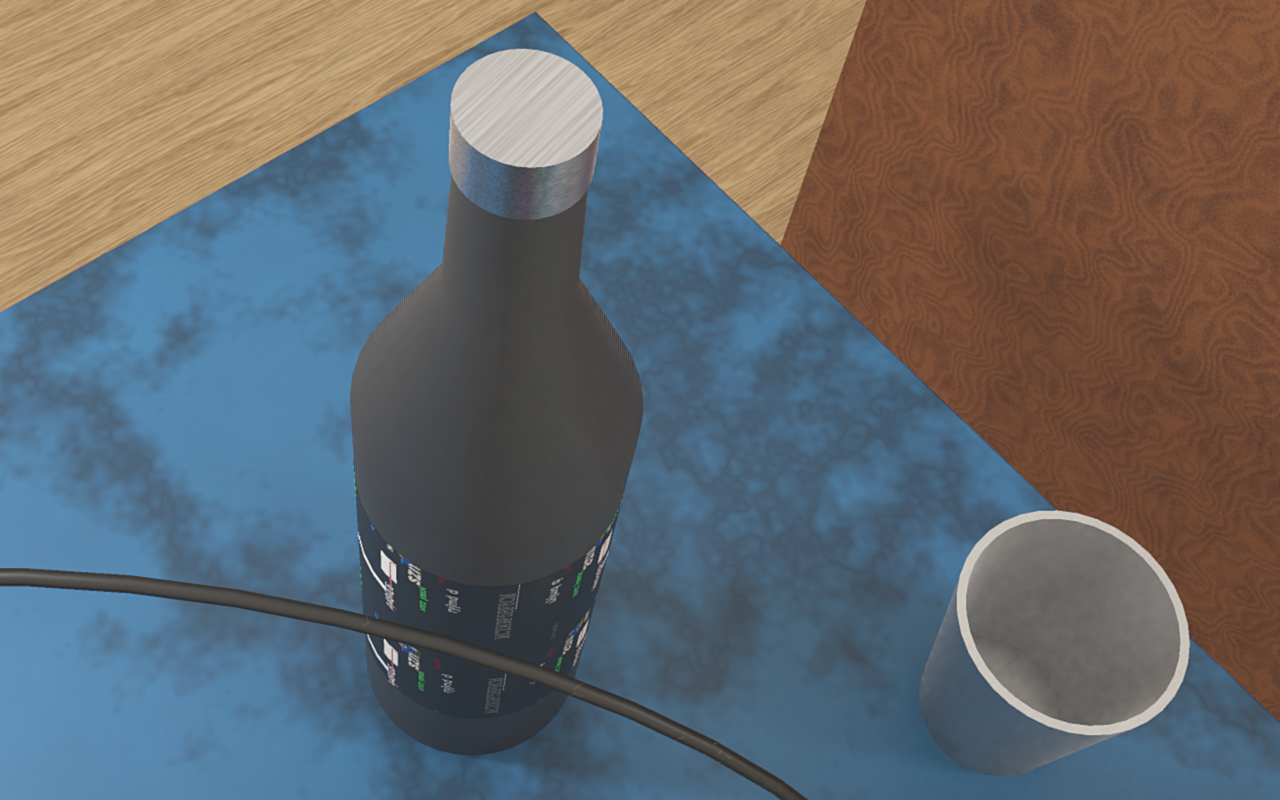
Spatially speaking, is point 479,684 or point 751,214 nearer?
point 479,684

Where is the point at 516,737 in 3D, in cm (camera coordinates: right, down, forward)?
(-4.3, 11.7, 54.6)

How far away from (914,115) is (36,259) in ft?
2.761

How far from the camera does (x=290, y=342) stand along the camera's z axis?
62.4 centimetres

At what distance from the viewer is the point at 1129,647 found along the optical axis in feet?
1.782

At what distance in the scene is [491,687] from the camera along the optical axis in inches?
19.38

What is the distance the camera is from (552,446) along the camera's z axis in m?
0.381

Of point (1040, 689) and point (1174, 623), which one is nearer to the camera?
point (1174, 623)

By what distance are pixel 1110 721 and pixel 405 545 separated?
25.6 centimetres

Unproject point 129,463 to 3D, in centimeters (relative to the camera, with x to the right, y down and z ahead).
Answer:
(-19.1, 2.4, 59.0)

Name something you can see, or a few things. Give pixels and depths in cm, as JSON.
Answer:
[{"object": "cup", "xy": [1051, 644], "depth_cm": 58.2}]

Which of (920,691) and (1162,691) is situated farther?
(920,691)

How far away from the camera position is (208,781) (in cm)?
53.6

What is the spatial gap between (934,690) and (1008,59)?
0.513 m

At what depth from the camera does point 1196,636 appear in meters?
1.119

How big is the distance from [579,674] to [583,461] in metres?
0.200

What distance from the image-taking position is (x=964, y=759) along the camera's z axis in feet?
1.855

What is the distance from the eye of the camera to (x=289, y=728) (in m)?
0.548
